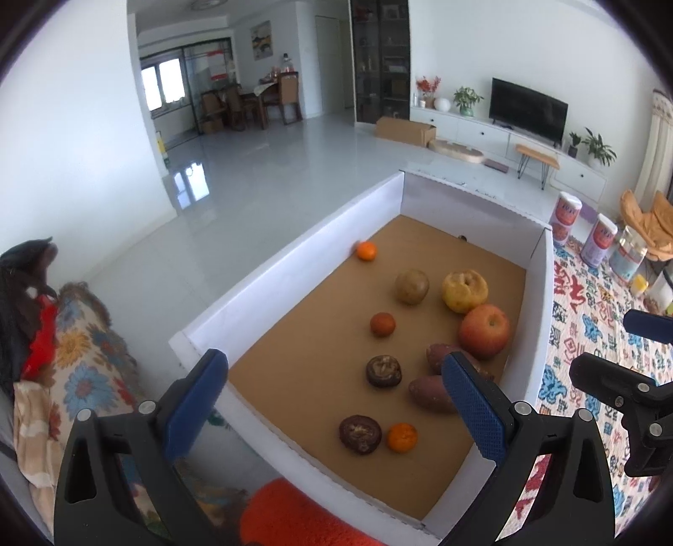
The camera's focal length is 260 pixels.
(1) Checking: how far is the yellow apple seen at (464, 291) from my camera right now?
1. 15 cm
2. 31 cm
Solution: 2
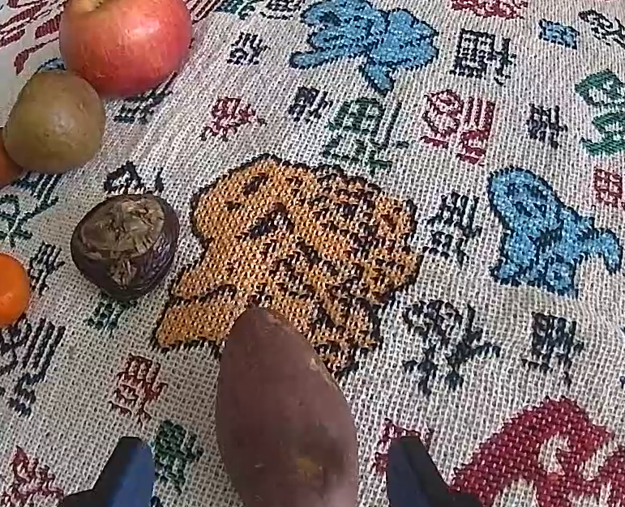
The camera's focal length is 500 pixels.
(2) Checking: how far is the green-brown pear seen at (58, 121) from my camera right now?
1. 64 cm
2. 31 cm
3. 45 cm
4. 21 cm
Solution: 4
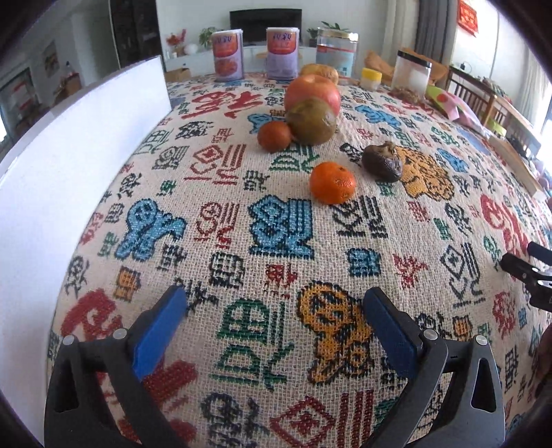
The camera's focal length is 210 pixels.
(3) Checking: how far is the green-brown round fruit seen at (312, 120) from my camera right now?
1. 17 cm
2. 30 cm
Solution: 1
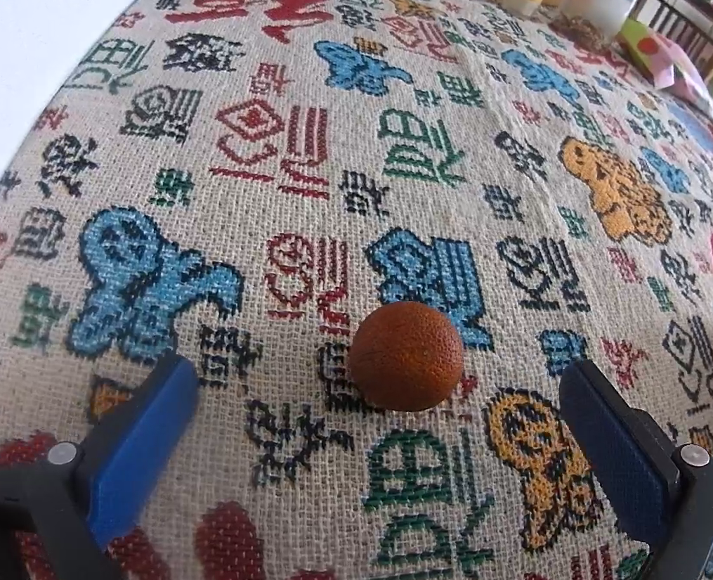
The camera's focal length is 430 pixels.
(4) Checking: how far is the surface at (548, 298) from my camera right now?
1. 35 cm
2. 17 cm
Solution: 2
